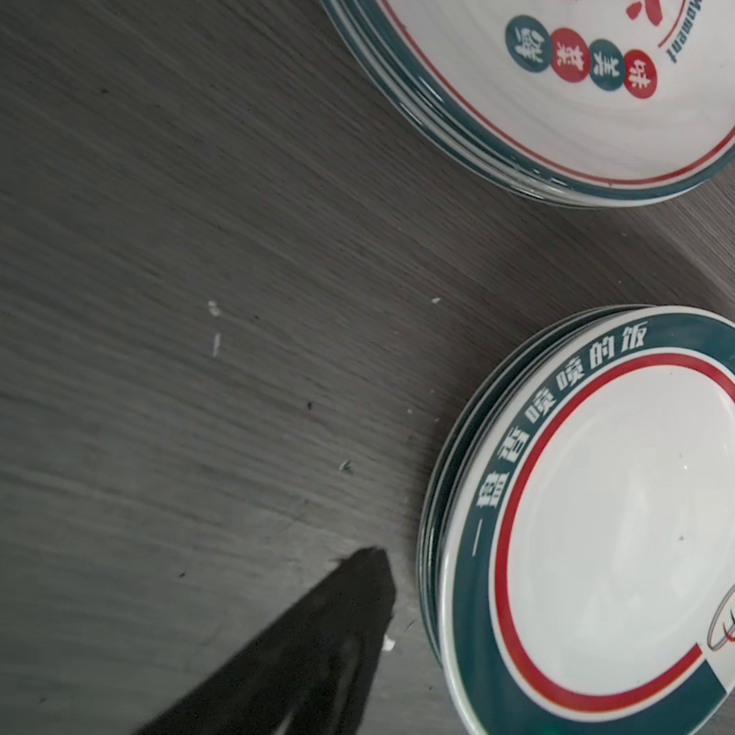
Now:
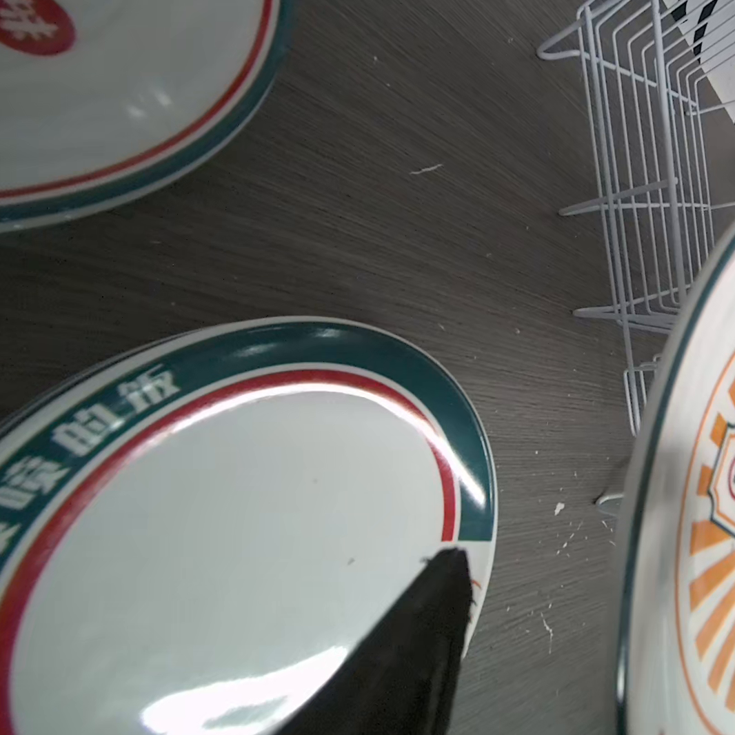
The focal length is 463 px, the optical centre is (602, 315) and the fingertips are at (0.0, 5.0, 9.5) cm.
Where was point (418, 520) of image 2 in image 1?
[731, 527]
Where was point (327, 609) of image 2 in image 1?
[658, 570]
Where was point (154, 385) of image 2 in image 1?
[636, 336]
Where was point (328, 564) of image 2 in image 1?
[668, 531]
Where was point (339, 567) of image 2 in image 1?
[673, 539]
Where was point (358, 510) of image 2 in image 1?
[694, 494]
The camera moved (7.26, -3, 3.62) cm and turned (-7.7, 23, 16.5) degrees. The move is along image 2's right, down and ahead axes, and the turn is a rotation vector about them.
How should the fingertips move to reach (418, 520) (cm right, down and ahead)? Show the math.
In image 1: (731, 527)
Lens distortion: small
With the camera's turn undone = (731, 527) rotated by (7.7, -23, -16.5) degrees = (584, 433)
Parallax in x = 584 - 418 = 166 px
Pixels from centre = 584 - 602 = -18 px
Depth = (focal length * move right - pixels from centre * move ahead) / parallax = (463 * 7.26 - (-18) * 3.62) / 166 = (3361.38 - (-65.16)) / 166 = 3426.54 / 166 = 20.6 cm
Right of the camera ≈ -8.2 cm
Down from the camera ≈ 8.6 cm
From the fingertips = (right, down, depth) - fingertips = (-8.2, 8.6, 20.6) - (0.0, 5.0, 9.5) = (-8.2, 3.6, 11.1) cm
Is that point where the fingertips would close? no
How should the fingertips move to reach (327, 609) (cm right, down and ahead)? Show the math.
In image 1: (658, 570)
Lens distortion: small
With the camera's turn undone = (658, 570) rotated by (7.7, -23, -16.5) degrees = (532, 497)
Parallax in x = 532 - 327 = 205 px
Pixels from centre = 532 - 602 = -70 px
Depth = (focal length * move right - pixels from centre * move ahead) / parallax = (463 * 7.26 - (-70) * 3.62) / 205 = (3361.38 - (-253.4)) / 205 = 3614.78 / 205 = 17.6 cm
Right of the camera ≈ -10.5 cm
Down from the camera ≈ 10.5 cm
From the fingertips = (right, down, depth) - fingertips = (-10.5, 10.5, 17.6) - (0.0, 5.0, 9.5) = (-10.5, 5.5, 8.1) cm
Is that point where the fingertips would close? no
